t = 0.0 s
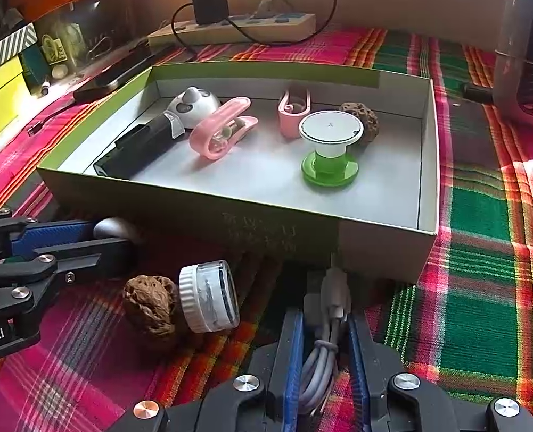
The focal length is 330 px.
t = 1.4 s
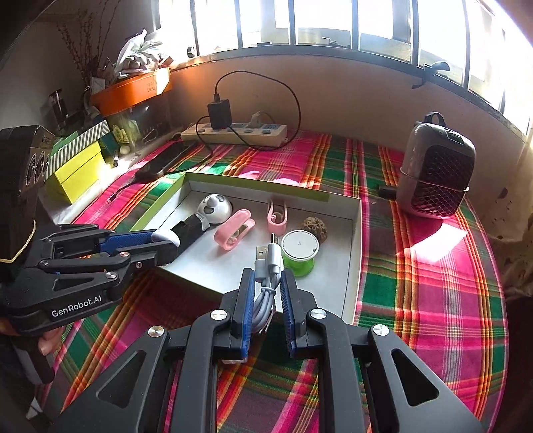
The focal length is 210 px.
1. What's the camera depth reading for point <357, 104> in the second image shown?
36.9 cm
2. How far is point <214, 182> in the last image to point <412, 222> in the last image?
28.5 cm
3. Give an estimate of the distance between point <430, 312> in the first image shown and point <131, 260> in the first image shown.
14.0 cm
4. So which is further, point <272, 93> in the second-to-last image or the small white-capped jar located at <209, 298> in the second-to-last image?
Point <272, 93> in the second-to-last image
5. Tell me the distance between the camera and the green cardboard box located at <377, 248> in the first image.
12.3 cm
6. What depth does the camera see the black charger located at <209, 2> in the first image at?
40.0 cm
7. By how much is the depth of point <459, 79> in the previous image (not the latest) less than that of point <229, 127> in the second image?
12.3 cm
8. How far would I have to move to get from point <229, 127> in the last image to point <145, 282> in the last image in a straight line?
34.8 cm
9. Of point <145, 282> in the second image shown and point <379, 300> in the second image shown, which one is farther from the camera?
Point <145, 282> in the second image shown
